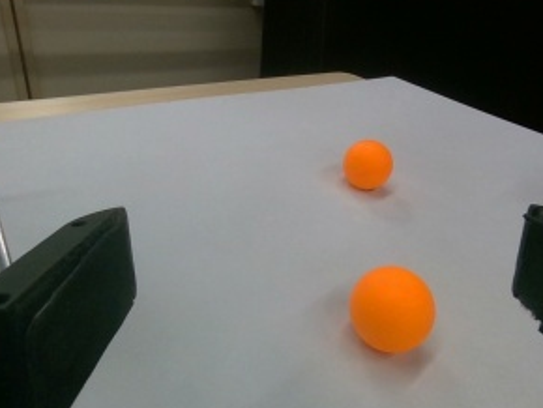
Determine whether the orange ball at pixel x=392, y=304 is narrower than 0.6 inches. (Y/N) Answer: N
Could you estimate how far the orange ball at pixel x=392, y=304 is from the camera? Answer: 6.9 inches
